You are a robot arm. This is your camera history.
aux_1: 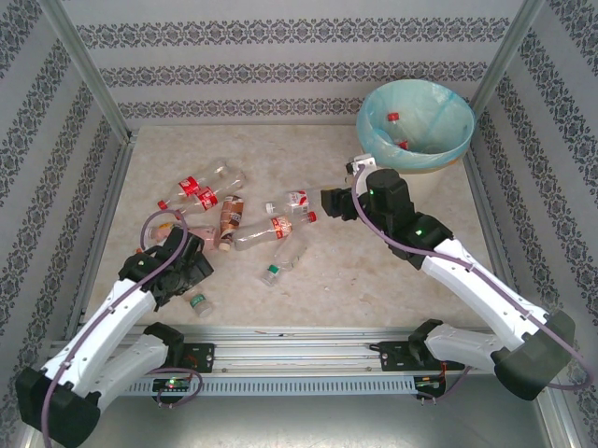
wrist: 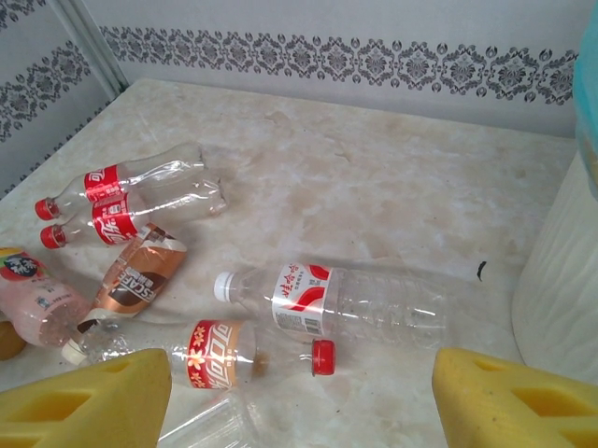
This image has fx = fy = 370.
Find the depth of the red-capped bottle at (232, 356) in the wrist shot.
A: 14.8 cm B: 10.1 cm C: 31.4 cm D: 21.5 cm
C: 31.4 cm
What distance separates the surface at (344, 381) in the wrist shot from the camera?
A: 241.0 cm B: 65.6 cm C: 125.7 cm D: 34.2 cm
D: 34.2 cm
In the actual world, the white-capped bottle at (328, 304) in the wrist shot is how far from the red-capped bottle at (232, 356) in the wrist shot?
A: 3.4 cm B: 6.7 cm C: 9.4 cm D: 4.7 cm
C: 9.4 cm
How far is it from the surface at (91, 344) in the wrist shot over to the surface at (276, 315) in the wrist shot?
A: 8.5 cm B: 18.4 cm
B: 18.4 cm
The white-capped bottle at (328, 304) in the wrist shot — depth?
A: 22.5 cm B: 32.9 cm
B: 32.9 cm
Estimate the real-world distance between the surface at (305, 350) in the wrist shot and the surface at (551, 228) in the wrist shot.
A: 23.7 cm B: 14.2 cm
A: 23.7 cm
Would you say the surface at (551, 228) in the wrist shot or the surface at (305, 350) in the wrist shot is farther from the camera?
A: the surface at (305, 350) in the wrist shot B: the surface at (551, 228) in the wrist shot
A: the surface at (305, 350) in the wrist shot
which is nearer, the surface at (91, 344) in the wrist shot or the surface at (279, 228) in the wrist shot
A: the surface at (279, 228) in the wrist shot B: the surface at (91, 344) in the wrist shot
B: the surface at (91, 344) in the wrist shot
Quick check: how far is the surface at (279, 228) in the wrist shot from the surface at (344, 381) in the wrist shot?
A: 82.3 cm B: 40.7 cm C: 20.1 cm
C: 20.1 cm
